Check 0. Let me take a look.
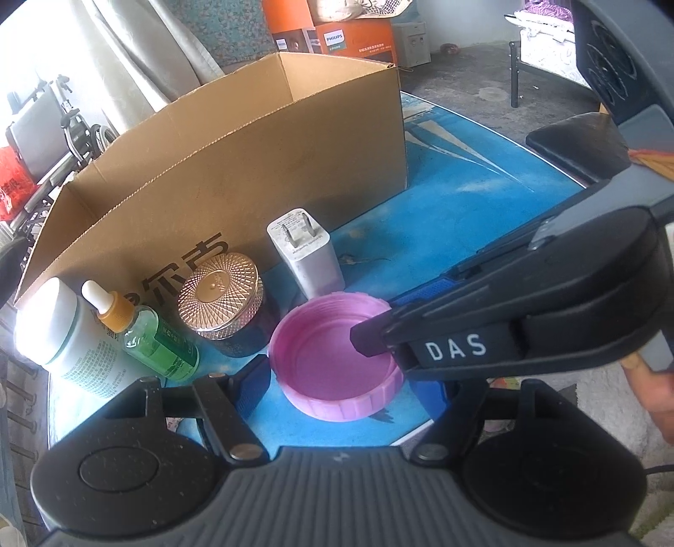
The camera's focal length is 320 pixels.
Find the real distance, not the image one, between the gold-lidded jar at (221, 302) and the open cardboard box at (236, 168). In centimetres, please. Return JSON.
{"estimate_cm": 7.9}
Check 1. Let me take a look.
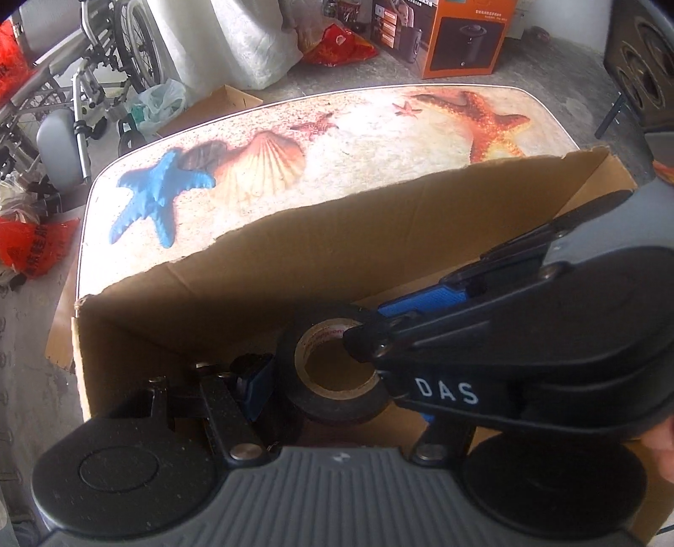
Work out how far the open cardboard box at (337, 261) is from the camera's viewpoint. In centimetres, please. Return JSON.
{"estimate_cm": 14.9}
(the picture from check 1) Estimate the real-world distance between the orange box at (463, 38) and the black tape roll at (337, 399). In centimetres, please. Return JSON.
{"estimate_cm": 136.0}
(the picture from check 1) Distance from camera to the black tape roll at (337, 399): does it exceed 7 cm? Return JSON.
{"estimate": true}
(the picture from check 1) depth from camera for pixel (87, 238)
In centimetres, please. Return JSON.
{"estimate_cm": 23.2}
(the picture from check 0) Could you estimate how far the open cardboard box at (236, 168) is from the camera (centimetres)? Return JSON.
{"estimate_cm": 17.0}
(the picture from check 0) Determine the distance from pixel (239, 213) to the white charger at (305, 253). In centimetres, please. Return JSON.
{"estimate_cm": 5.7}
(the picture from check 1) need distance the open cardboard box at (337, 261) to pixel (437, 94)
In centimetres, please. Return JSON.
{"estimate_cm": 29.2}
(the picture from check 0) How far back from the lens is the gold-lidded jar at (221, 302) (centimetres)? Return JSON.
{"estimate_cm": 16.8}
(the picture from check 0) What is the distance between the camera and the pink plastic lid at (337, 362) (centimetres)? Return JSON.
{"estimate_cm": 15.0}
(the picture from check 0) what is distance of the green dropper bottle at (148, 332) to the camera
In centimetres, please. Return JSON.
{"estimate_cm": 15.5}
